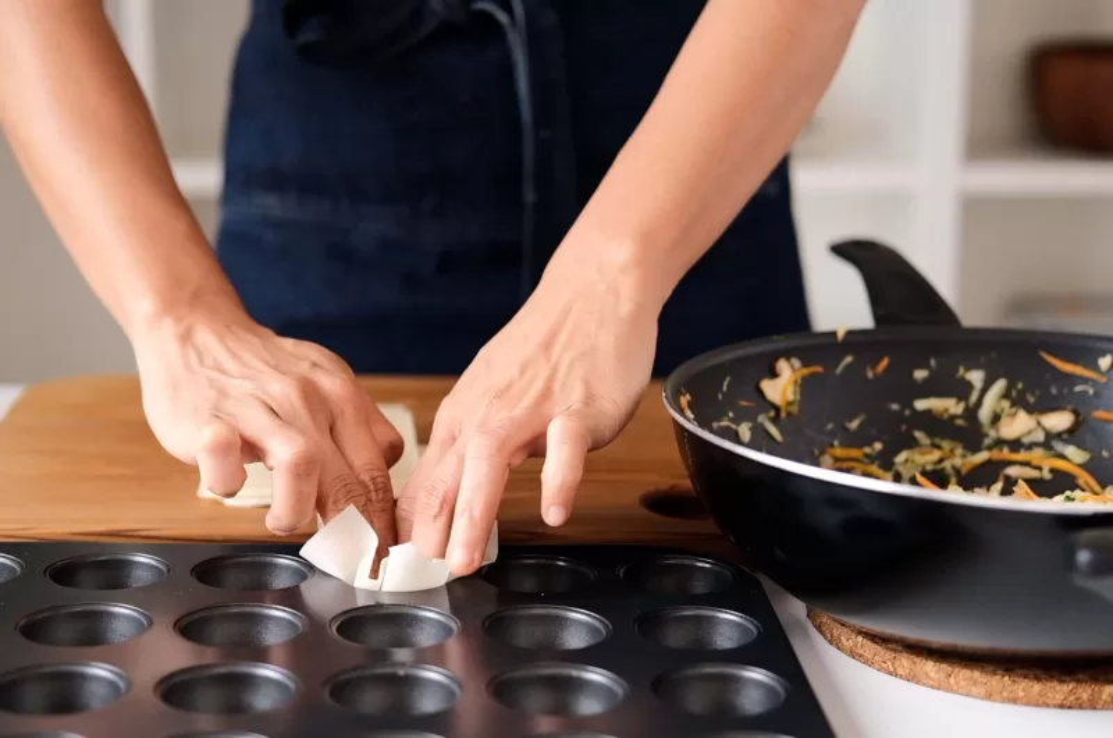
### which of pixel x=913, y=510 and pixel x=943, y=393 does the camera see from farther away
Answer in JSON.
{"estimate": "pixel x=943, y=393"}

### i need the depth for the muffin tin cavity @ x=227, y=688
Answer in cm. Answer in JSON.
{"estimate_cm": 71.2}

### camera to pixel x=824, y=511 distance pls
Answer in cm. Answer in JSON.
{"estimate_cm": 70.0}

